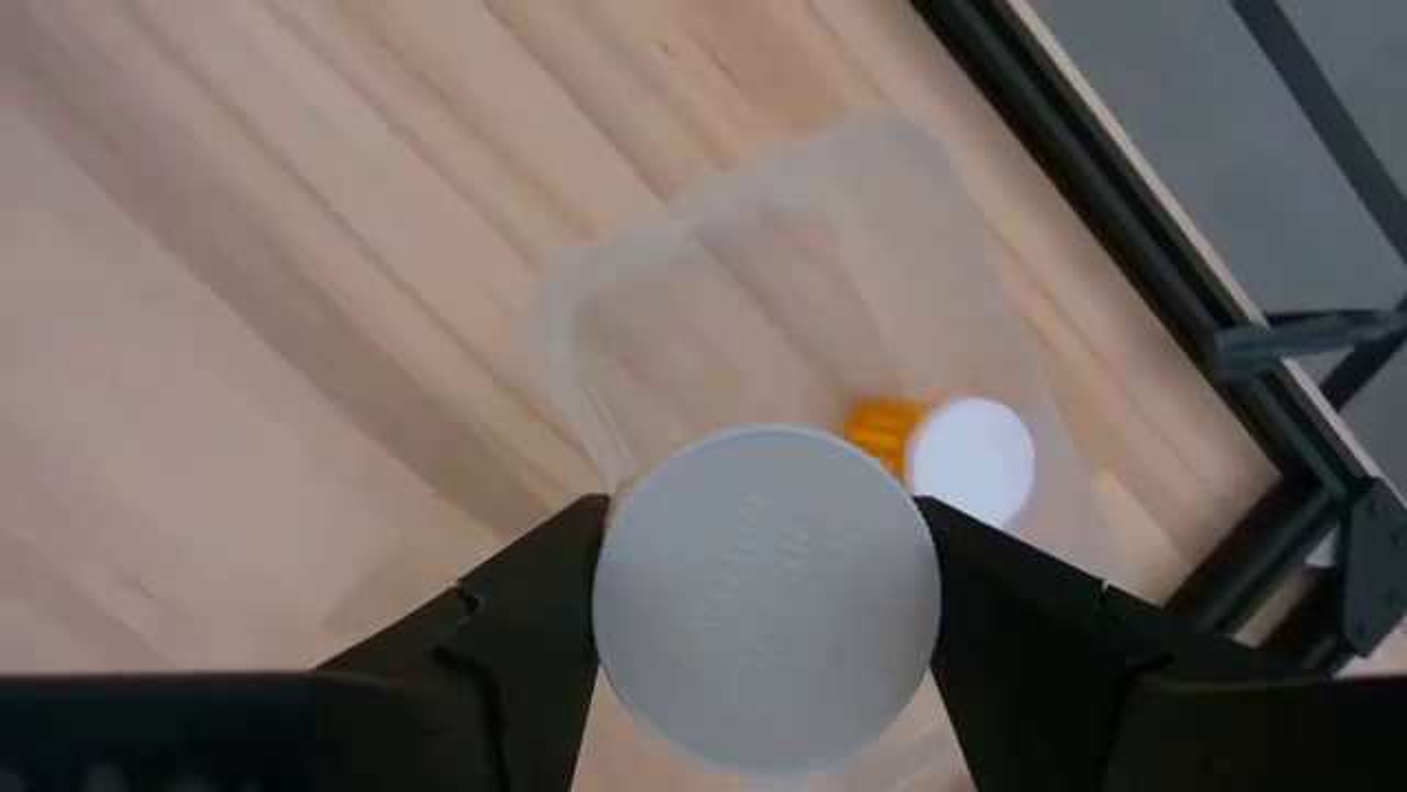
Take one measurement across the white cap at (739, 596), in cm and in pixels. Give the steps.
True size ≈ 4.4 cm
Edge pixels: (595, 578), (938, 621)
Size in the image = √((938 − 595)² + (621 − 578)²) = 346 px
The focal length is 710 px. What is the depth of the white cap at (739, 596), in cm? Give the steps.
Distance = focal length × true size ÷ size in the image = 710 × 4.4 ÷ 346 = 9.0 cm
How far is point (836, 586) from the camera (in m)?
0.089
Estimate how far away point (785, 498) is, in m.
0.089
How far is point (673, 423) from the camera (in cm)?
28.8
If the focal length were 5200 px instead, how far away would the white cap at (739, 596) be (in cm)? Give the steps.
Distance = focal length × true size ÷ size in the image = 5200 × 4.4 ÷ 346 = 66.1 cm
